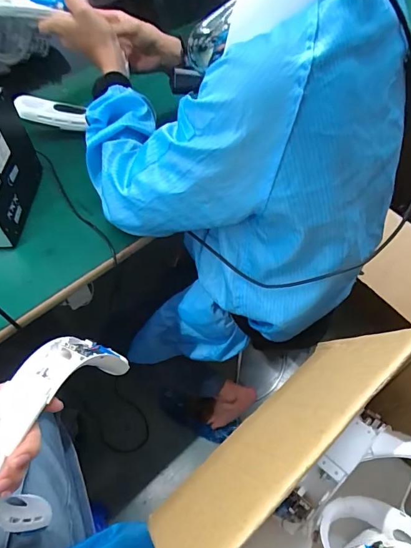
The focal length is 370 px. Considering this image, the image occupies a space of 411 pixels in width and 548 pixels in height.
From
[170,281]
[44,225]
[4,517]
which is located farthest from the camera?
[170,281]

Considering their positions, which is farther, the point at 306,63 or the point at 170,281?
the point at 170,281

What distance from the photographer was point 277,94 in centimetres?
39.3

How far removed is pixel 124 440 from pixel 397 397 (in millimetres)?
794

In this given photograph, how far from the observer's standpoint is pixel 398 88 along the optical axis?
0.518 meters

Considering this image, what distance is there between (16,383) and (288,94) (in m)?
0.375

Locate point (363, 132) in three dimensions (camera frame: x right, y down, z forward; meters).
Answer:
(0.171, -0.150, 0.438)

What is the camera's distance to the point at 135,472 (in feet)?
3.368

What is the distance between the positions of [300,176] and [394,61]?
206 millimetres

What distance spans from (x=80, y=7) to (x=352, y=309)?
91.7cm

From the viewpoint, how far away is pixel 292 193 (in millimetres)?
447

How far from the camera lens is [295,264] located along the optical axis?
20.85 inches

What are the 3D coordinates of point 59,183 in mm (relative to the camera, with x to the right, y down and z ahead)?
(-251, -149, 658)

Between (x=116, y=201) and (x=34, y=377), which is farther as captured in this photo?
(x=116, y=201)

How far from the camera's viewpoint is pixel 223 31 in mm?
493

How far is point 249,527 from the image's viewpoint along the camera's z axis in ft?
1.013

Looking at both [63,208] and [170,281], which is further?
[170,281]

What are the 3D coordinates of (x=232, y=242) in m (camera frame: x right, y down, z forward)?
(0.038, -0.041, 0.561)

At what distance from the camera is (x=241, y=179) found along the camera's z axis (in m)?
0.442

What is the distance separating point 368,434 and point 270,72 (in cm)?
43.4

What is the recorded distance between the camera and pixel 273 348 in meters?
1.174

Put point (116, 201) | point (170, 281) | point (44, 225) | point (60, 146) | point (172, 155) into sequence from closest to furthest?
point (172, 155)
point (116, 201)
point (44, 225)
point (60, 146)
point (170, 281)

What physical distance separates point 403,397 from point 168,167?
0.471 meters
